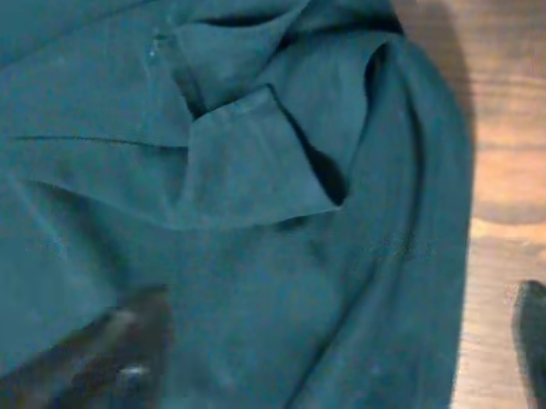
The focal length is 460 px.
The dark cloth at pixel (175, 127): still ahead of the fingertips after they advance 30 centimeters in the direction they face? Reply YES or NO. NO
The dark cloth at pixel (175, 127) is on the left or the right of the end effector? left
